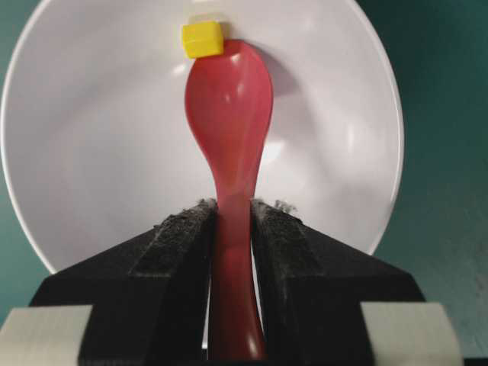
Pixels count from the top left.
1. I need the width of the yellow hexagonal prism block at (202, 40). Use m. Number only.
0.017
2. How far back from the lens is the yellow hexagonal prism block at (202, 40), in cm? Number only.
19.1
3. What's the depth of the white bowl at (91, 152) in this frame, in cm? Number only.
22.1
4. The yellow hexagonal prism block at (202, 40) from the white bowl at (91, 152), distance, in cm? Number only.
7.3
